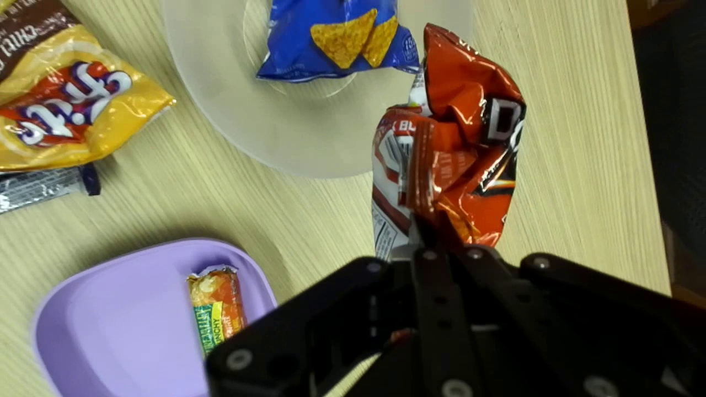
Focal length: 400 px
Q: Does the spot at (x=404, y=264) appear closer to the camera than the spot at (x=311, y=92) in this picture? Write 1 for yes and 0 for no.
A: 1
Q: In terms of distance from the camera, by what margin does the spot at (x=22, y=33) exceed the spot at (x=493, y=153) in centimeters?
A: 10.3 cm
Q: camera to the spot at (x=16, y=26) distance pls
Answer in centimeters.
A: 26.4 cm
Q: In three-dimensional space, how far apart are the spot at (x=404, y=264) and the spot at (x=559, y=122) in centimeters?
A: 38.7 cm
